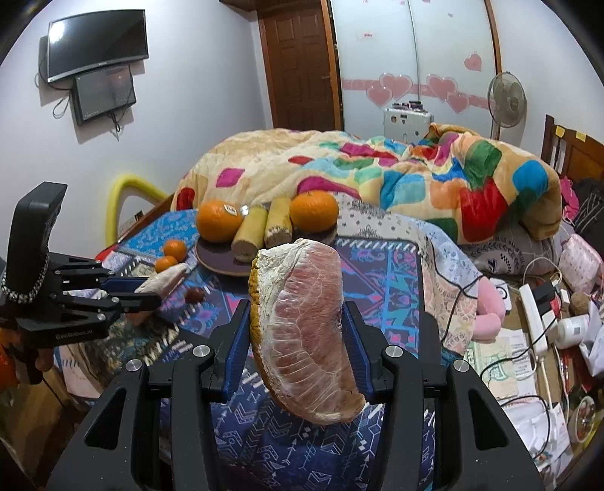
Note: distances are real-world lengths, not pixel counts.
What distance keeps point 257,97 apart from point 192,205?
228.5 cm

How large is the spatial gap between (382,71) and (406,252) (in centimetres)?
197.8

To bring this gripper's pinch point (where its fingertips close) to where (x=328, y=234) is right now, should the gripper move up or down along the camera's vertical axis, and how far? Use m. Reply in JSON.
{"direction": "up", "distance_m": 0.057}

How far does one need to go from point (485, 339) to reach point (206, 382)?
0.455 metres

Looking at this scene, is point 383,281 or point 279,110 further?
point 279,110

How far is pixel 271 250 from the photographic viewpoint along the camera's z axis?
116 mm

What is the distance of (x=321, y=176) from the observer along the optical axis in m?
0.527

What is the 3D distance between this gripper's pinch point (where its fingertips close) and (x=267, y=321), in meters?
0.033

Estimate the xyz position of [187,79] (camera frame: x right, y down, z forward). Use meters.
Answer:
(-0.846, -1.344, 1.329)

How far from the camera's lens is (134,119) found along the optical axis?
1.026m

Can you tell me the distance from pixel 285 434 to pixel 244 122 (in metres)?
2.611

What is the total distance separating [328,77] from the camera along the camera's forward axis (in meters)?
2.034

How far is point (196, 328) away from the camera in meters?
0.210

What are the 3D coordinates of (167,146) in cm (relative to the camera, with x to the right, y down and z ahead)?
(-90.0, -73.2, 135.1)

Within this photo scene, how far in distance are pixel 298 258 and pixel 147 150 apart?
1.592 m

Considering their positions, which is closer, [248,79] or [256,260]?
[256,260]

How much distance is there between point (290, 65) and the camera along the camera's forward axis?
6.792 ft

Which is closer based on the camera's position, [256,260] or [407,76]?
[256,260]

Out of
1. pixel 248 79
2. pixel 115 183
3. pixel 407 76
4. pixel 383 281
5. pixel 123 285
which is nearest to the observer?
pixel 123 285

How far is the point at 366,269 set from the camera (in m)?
0.255

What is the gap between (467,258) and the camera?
1.345ft

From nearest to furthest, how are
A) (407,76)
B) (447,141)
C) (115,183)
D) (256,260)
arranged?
(256,260) → (447,141) → (115,183) → (407,76)

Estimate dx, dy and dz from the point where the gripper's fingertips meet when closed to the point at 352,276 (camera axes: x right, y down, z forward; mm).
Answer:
(61, -8, 121)

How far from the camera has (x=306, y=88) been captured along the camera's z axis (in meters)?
2.209

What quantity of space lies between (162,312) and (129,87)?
1.445 metres

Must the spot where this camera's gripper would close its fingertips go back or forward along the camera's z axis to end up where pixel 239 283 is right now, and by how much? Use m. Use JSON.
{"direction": "forward", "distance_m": 0.131}

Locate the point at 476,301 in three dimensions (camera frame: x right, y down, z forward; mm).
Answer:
(358, 100, 351)
